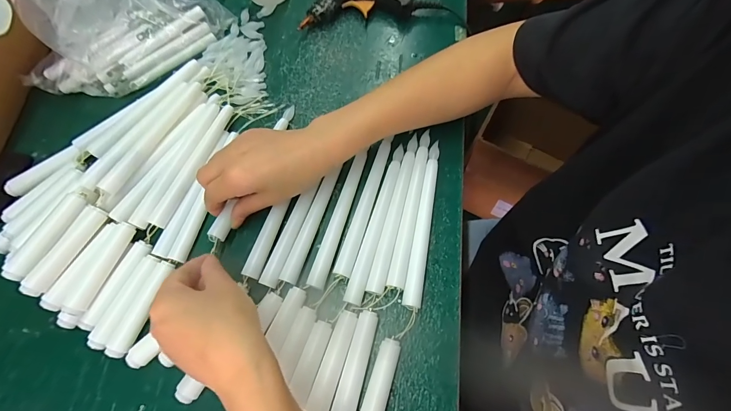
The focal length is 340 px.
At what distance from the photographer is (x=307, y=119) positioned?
39.6 centimetres

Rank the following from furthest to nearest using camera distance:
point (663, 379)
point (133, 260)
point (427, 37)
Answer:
point (427, 37) > point (133, 260) > point (663, 379)

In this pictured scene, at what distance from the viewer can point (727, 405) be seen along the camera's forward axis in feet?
0.499

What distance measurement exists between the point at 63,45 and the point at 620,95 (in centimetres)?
53.2

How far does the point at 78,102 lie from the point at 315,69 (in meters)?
0.291

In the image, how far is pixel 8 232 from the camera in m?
0.331

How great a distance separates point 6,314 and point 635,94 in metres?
0.569

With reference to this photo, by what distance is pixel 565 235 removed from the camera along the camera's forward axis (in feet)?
1.155

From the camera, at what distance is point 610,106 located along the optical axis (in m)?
0.261

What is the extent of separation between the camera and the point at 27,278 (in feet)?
0.966

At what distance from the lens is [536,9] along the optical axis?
3.377 feet

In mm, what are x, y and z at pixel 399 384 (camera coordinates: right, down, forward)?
(29, 153, 293)

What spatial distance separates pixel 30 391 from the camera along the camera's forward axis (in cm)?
30.8

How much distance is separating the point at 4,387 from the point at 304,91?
0.406 meters

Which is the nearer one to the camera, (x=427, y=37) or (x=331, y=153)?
(x=331, y=153)

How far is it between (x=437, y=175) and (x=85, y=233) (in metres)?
0.342

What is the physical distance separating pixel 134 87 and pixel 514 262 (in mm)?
524

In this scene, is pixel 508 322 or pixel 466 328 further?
pixel 466 328

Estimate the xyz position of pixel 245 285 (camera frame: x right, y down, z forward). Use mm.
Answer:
(-114, 75, 323)

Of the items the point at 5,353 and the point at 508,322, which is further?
the point at 508,322

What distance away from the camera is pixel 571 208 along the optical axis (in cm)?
33.6

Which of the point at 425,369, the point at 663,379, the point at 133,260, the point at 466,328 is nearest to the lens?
the point at 663,379

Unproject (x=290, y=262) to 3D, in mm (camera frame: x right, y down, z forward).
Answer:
(-70, 53, 319)
